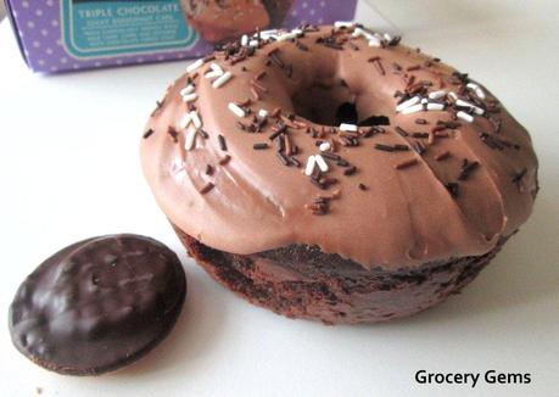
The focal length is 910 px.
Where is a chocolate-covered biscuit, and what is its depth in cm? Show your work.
Location: (98, 305)
Opposite edges: (12, 340), (182, 268)
Apparent size = √((182 - 12)² + (340 - 268)²) = 185 px
Physical size ≈ 5.6 cm
Depth = focal length · physical size / apparent size = 910 · 5.6 / 185 = 27.5 cm
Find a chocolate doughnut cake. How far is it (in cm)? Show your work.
Location: (339, 173)
Opposite edges: (141, 144), (532, 202)
Apparent size = √((532 - 141)² + (202 - 144)²) = 395 px
Physical size ≈ 11.6 cm
Depth = focal length · physical size / apparent size = 910 · 11.6 / 395 = 26.7 cm
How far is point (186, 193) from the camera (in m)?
0.266
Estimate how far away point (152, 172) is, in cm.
27.9
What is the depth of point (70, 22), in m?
0.387
